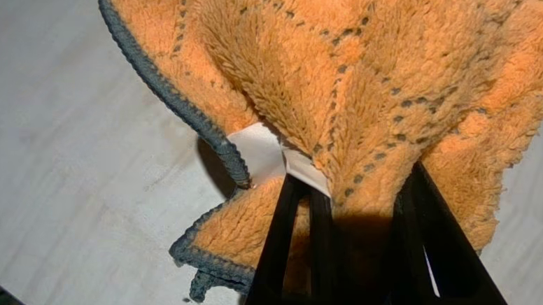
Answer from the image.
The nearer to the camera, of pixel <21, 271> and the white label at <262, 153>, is the white label at <262, 153>.
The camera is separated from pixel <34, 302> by 27 centimeters.
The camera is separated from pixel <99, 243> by 27 centimeters.
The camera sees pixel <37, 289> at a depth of 27 centimeters.
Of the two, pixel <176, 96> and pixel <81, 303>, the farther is pixel <81, 303>.
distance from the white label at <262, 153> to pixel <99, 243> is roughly 18 centimeters
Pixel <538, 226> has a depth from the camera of 24 centimeters.
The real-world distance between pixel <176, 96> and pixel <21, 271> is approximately 20 centimeters.
